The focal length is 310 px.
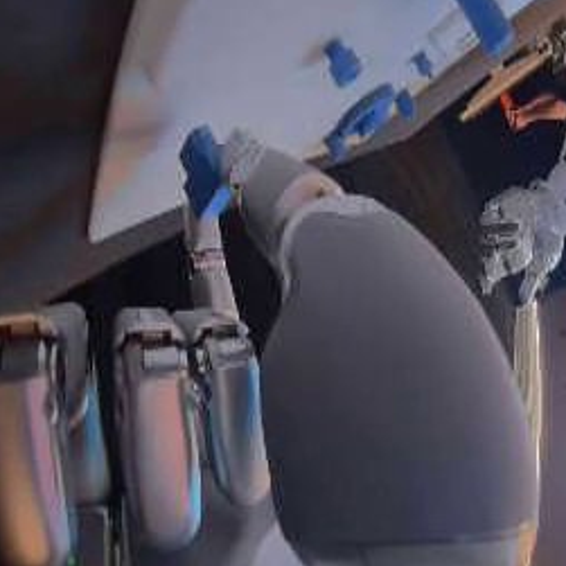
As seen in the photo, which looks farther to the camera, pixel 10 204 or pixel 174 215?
pixel 174 215

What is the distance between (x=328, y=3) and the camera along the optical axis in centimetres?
9.2

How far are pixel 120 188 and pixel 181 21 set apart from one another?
0.302 ft

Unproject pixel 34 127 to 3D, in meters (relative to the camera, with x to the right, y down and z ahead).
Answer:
(-0.085, -0.043, 0.078)

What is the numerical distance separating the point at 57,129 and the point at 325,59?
0.405 ft

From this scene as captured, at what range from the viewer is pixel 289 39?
0.102 m

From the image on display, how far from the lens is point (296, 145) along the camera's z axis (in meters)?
0.247

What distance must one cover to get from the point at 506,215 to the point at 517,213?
0.055ft

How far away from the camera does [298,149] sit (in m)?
0.264

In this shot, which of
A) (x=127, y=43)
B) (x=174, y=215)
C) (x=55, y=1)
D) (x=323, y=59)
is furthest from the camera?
(x=174, y=215)

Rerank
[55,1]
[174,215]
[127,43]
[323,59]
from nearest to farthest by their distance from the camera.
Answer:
[55,1]
[127,43]
[323,59]
[174,215]

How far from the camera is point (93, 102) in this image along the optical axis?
0.090 metres

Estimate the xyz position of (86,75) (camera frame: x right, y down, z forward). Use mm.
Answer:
(-64, -55, 79)

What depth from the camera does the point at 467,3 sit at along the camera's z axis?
102 mm

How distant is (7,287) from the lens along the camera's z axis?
14.3 cm

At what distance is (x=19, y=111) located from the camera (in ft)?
0.226

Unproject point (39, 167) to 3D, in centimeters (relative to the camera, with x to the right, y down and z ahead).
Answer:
(-9.7, -3.7, 9.5)

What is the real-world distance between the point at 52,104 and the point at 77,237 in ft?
0.327

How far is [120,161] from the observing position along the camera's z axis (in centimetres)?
11.9

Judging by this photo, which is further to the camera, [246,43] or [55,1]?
[246,43]

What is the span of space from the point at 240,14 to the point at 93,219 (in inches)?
4.70
